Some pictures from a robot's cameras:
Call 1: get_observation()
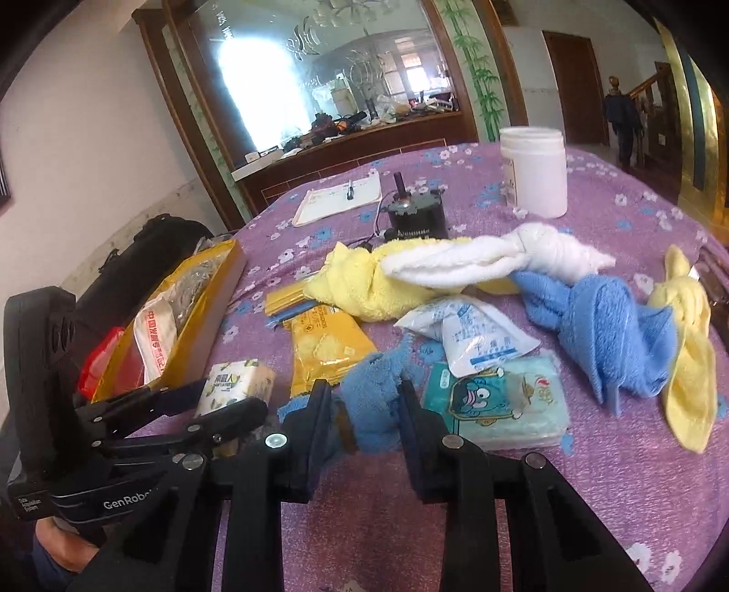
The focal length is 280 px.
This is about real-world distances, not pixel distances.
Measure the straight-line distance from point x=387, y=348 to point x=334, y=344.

about 4.0 cm

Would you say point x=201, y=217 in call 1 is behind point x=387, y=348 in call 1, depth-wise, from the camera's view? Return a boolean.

true

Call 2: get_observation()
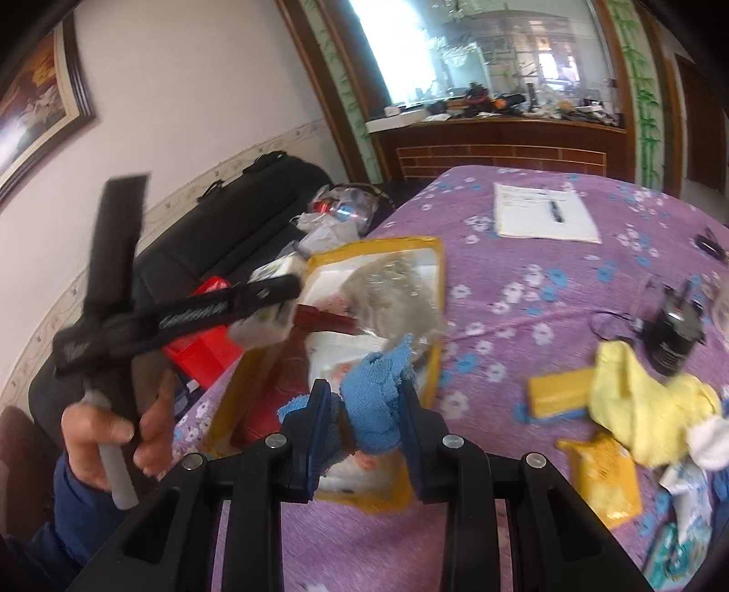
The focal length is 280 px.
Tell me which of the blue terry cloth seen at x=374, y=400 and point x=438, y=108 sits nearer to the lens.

the blue terry cloth seen at x=374, y=400

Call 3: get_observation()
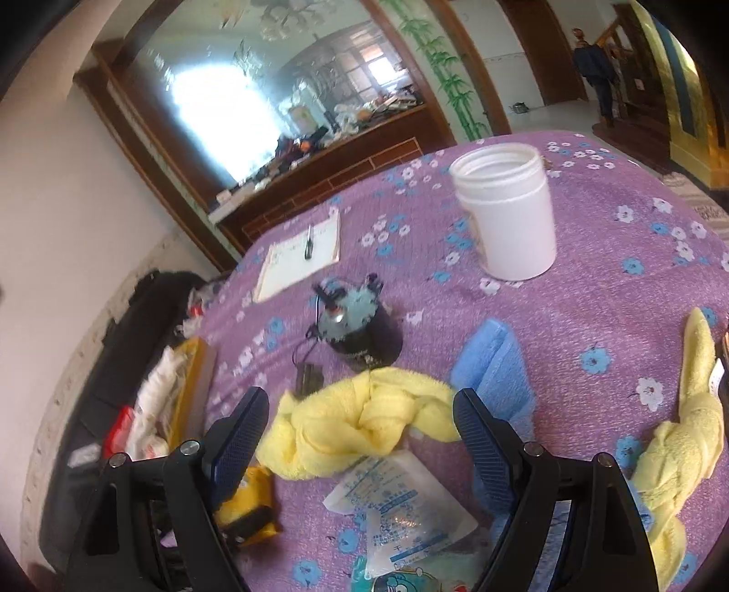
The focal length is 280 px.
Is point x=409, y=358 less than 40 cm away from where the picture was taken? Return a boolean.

true

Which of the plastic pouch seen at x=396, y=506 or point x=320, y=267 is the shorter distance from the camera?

the plastic pouch seen at x=396, y=506

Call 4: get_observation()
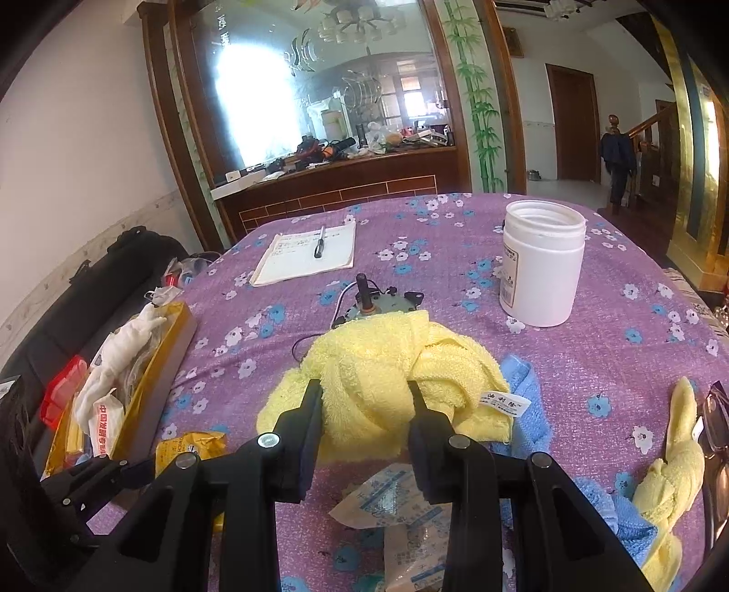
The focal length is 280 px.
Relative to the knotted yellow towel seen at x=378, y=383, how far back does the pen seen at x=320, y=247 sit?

about 39.3 cm

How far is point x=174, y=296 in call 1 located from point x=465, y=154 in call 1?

about 65.3 cm

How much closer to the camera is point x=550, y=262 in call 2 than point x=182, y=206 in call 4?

123.0 cm

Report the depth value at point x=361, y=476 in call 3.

about 16.3 cm

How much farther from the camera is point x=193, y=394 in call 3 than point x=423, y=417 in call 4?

23.7 cm

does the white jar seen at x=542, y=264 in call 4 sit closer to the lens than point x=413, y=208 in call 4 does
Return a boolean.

true

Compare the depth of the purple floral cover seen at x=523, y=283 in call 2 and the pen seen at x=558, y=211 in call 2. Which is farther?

the pen

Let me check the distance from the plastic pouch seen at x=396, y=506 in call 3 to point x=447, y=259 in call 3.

about 25.7 cm

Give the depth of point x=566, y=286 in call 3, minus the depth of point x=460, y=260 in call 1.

3.0 cm

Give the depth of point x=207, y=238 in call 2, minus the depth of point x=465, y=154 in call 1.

45.9 cm

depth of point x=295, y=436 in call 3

about 17.7 cm

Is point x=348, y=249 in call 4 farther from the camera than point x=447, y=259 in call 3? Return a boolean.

true

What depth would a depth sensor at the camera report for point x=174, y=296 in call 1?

about 32.4 cm

